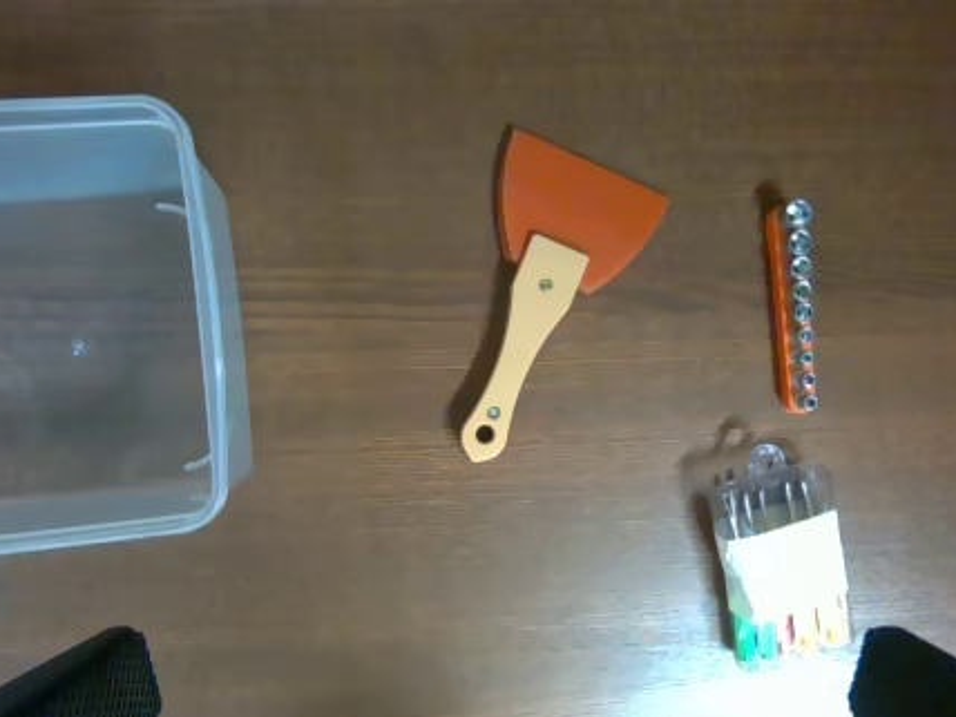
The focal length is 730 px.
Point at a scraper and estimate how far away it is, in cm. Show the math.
Location: (581, 215)
Opposite edges: (463, 441), (591, 163)
Size in pixels = √((591 - 463)² + (441 - 163)²) = 306 px
Actual size ≈ 17.4 cm
Distance from the camera = focal length · actual size / size in pixels = 730 · 17.4 / 306 = 41.5 cm
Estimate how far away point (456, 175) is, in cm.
41.4
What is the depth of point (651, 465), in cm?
42.7
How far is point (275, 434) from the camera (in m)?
0.407
